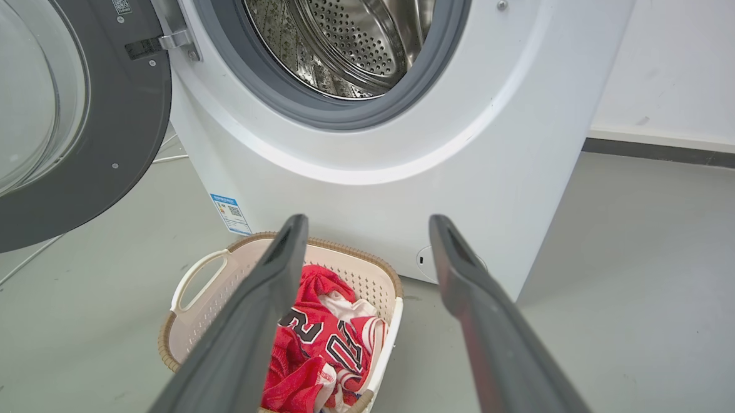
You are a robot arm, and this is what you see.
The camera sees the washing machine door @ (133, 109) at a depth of 15.9 in.
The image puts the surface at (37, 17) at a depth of 11.7 in.
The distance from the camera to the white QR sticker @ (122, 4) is 13.7 in.
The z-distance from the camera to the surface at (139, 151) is 17.1 in.
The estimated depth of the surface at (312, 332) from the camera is 17.2 in.
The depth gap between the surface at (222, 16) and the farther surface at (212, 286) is 2.8 in.
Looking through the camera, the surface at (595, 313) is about 20.7 in away.
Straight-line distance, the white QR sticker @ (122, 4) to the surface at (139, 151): 7.4 in.
